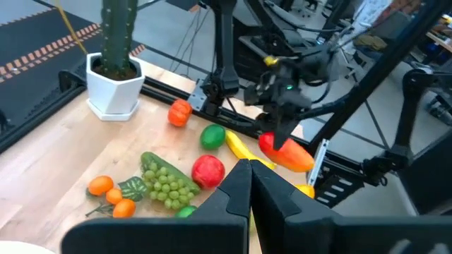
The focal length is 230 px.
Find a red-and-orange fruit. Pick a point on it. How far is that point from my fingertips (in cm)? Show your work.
Where the fingertips would meet: pixel (249, 169), depth ≈ 11.0 cm
Red-and-orange fruit: pixel (287, 152), depth ≈ 45.2 cm
Forward = object depth - fingertip depth = 45.2 - 11.0 = 34.2 cm
Right of the fingertips ≈ 10.7 cm
Down from the fingertips ≈ 2.8 cm
Distance = sqrt(forward^2 + right^2 + down^2) = sqrt(34.2^2 + 10.7^2 + 2.8^2) = 35.9 cm
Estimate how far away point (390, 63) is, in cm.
53.7
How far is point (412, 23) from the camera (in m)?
0.487
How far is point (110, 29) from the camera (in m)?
0.468
